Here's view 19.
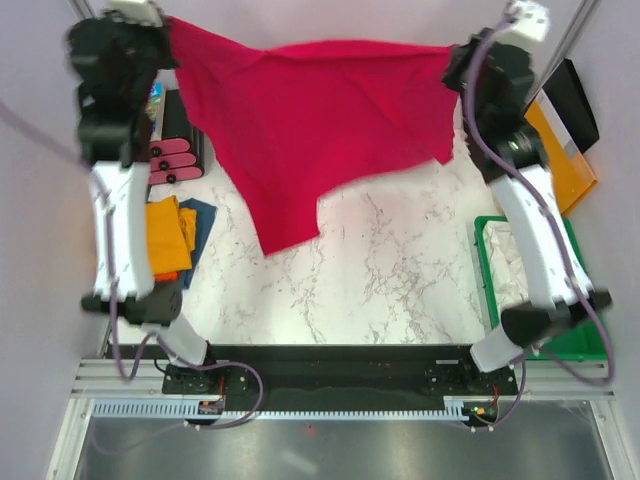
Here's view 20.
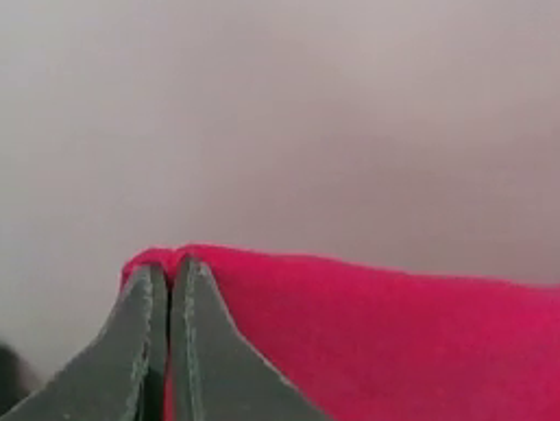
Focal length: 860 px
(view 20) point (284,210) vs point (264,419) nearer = point (264,419)
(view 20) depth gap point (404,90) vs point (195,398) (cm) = 43.6
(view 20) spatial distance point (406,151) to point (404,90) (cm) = 4.9
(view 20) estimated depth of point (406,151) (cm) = 55.8
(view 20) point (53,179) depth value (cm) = 52.3
